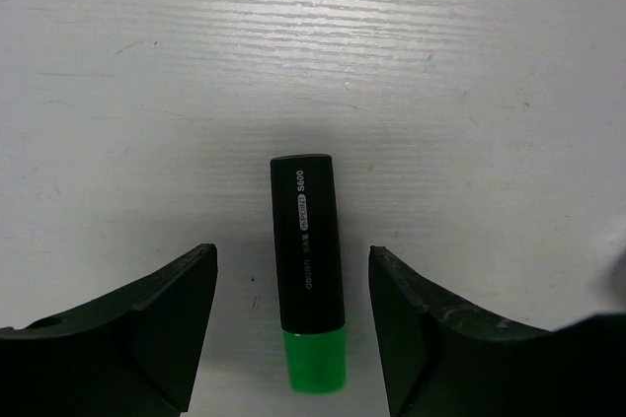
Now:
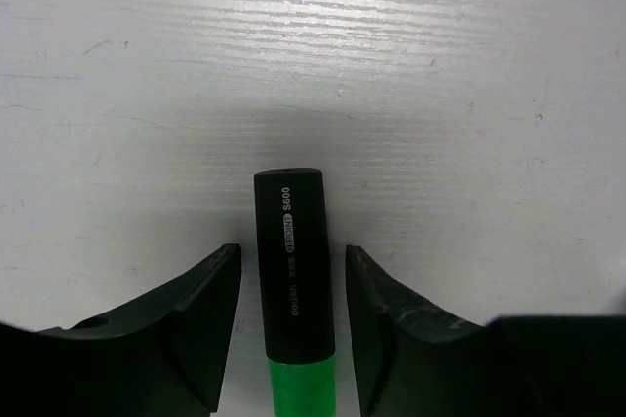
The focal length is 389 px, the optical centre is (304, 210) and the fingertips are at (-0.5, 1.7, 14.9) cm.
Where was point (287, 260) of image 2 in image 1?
[301, 237]
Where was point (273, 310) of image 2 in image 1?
[288, 284]
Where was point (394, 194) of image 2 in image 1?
[397, 177]
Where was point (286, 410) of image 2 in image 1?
[300, 380]
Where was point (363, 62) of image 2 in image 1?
[368, 58]
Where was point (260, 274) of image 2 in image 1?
[276, 251]
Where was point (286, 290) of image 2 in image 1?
[300, 265]
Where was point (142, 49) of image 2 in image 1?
[169, 48]
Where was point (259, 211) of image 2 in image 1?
[275, 193]
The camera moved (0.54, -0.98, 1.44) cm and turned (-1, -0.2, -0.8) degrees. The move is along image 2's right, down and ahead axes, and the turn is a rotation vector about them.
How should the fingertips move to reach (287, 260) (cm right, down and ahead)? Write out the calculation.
In image 1: (301, 237)
Lens distortion: small
Corrected for the turn = (301, 237) rotated by (1, 0.2, 0.8) degrees = (302, 230)
Parallax in y = 230 - 260 = -30 px
Pixels from centre = 230 - 210 = 20 px
Depth = (focal length * move down - pixels from centre * move ahead) / parallax = (389 * (-0.98) - 20 * 1.44) / (-30) = (-381.22 - 28.8) / (-30) = -410.02 / (-30) = 13.7 cm
Right of the camera = (x - centre x) * depth / focal length = (287 - 304) * 13.7 / 389 = -0.6 cm
Down from the camera = (y - centre y) * depth / focal length = (260 - 210) * 13.7 / 389 = 1.8 cm
Offset = (right, down, depth) - fingertips = (-0.6, 1.8, 13.7) - (-0.5, 1.7, 14.9) = (-0.1, 0.1, -1.2) cm
Would the fingertips close on that exact spot? yes
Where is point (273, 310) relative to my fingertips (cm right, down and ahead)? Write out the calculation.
In image 1: (288, 284)
Lens distortion: small
Corrected for the turn = (288, 284) rotated by (1, 0.2, 0.8) degrees = (288, 277)
Parallax in y = 277 - 310 = -33 px
Pixels from centre = 277 - 210 = 67 px
Depth = (focal length * move down - pixels from centre * move ahead) / parallax = (389 * (-0.98) - 67 * 1.44) / (-33) = (-381.22 - 96.48) / (-33) = -477.7 / (-33) = 14.5 cm
Right of the camera = (x - centre x) * depth / focal length = (273 - 304) * 14.5 / 389 = -1.2 cm
Down from the camera = (y - centre y) * depth / focal length = (310 - 210) * 14.5 / 389 = 3.7 cm
Offset = (right, down, depth) - fingertips = (-1.2, 3.7, 14.5) - (-0.5, 1.7, 14.9) = (-0.7, 2.0, -0.4) cm
Would the fingertips close on that exact spot? yes
